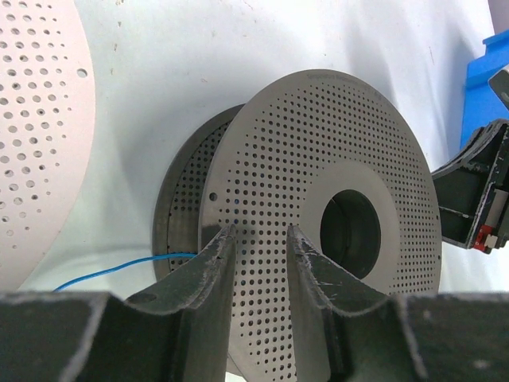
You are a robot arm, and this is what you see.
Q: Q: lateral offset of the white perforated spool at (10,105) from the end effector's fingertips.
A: Left 8.2 cm
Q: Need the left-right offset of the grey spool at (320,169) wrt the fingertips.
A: Right 3.3 cm
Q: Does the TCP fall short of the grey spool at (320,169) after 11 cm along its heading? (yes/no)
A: No
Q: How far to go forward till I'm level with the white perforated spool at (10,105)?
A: About 1.1 cm
